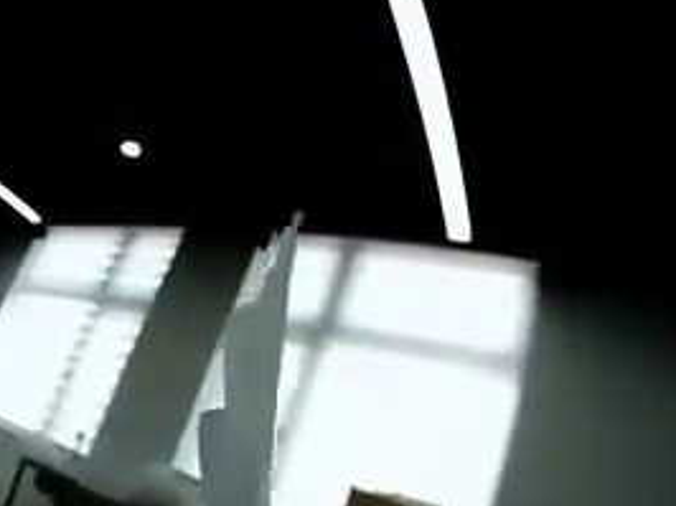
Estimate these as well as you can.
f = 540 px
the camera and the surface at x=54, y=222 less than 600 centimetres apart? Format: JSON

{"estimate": true}

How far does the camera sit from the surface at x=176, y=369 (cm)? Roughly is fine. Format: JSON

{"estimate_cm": 311}

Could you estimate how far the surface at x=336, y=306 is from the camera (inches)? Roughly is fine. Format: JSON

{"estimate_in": 123}

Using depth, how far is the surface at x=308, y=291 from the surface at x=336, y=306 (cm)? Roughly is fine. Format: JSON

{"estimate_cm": 22}

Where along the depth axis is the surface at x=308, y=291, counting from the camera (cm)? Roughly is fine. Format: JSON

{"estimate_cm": 324}

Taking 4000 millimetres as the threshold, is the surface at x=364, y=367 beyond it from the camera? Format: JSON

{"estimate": false}

